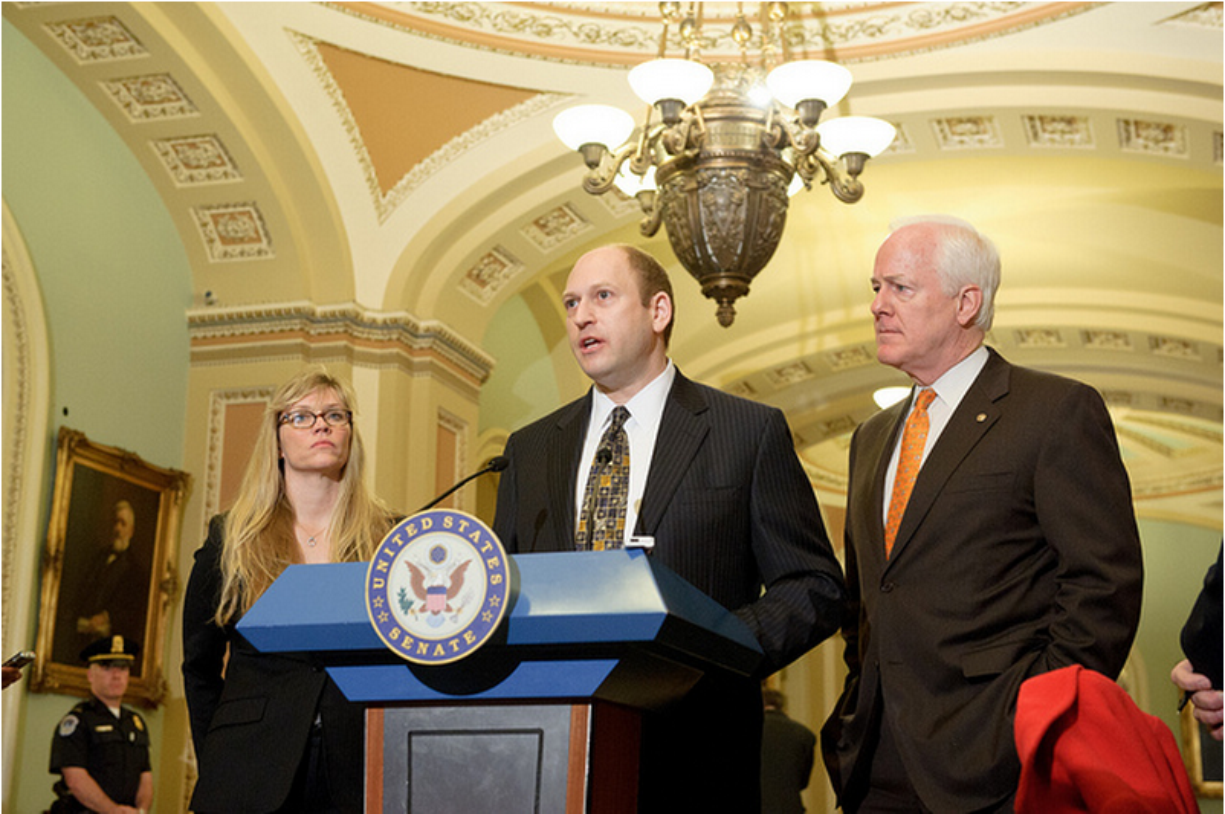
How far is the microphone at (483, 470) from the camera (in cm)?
241.7
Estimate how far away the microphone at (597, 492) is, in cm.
252.1
